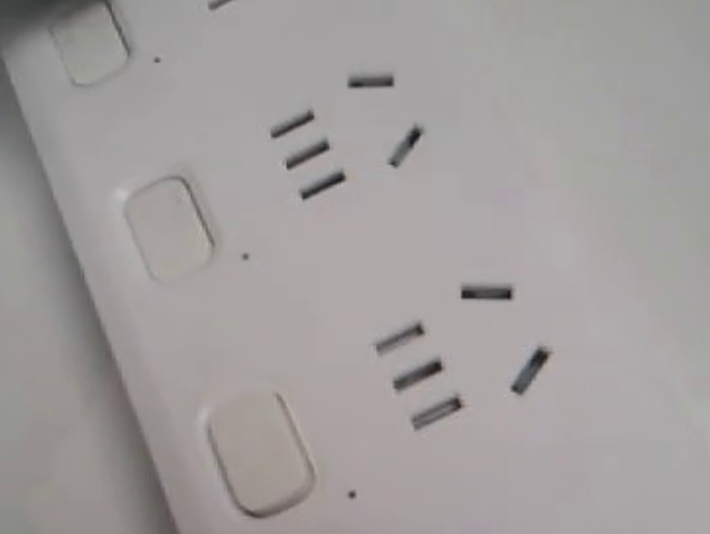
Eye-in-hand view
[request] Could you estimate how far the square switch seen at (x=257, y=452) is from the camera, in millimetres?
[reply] 135 mm
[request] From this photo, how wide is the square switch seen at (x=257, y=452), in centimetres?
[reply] 1.2 cm
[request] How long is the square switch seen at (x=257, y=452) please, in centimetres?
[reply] 1.8 cm
